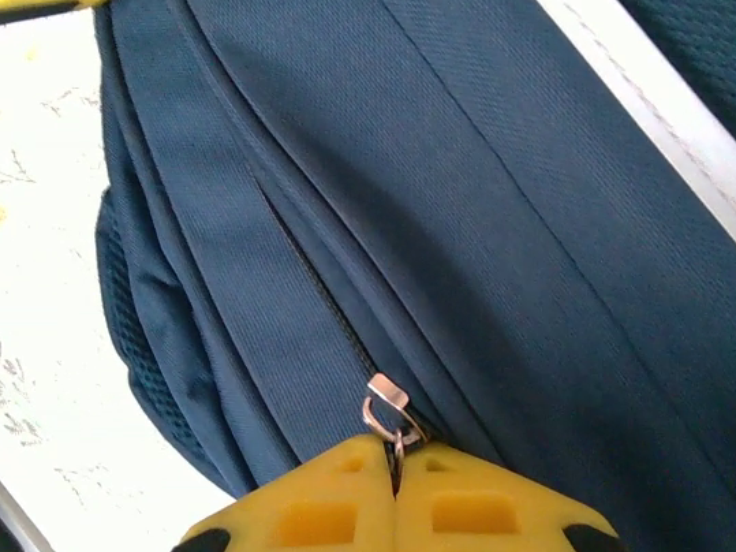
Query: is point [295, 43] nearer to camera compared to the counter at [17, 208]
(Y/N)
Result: Y
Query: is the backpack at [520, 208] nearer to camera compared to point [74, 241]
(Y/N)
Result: Y
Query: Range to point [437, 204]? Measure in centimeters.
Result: 10.8 centimeters
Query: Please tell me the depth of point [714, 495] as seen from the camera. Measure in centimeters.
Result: 9.4 centimeters
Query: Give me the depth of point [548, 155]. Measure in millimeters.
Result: 101 millimeters
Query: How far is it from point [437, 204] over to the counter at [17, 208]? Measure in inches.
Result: 12.6 inches
